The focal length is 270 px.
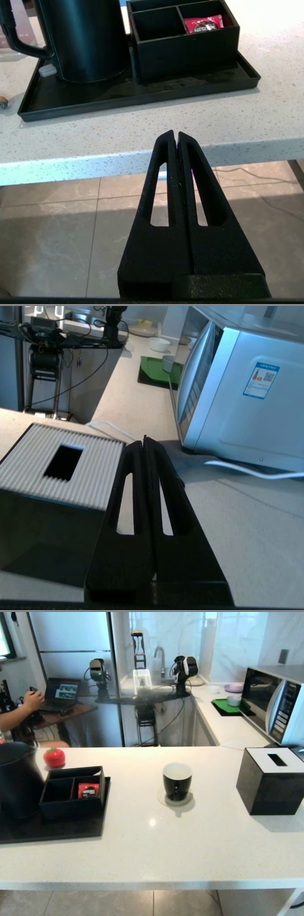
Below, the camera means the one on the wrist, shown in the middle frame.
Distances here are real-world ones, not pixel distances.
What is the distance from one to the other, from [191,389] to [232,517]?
0.986 ft

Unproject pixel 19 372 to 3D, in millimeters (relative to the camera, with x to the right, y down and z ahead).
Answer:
(-830, -534, 1593)

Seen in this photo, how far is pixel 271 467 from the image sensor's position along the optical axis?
655 millimetres

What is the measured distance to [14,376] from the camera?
1.603m

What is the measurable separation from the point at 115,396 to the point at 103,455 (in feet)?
1.809

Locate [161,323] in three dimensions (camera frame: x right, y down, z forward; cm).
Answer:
(5.1, -79.9, 162.1)

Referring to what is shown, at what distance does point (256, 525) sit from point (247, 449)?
18.7 cm

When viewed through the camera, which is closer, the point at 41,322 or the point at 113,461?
the point at 113,461

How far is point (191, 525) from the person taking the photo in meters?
0.084

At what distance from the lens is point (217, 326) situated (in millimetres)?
544

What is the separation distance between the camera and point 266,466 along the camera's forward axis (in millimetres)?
648

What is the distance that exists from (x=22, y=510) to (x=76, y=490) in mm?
56

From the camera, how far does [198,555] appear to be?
74 millimetres

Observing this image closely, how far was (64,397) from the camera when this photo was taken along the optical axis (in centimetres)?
167.6

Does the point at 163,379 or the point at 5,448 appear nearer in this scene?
the point at 5,448

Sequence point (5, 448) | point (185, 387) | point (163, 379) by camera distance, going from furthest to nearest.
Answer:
point (163, 379) > point (185, 387) > point (5, 448)

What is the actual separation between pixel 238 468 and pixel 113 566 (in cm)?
53.7

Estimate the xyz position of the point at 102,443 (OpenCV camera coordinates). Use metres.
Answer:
(-0.065, -0.019, 0.342)

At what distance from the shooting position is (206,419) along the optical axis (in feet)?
1.901

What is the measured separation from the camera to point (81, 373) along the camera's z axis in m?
1.594

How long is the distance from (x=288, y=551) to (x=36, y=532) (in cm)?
39.9

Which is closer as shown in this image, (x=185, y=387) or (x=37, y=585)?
(x=37, y=585)

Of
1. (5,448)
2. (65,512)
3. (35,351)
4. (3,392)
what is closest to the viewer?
(65,512)
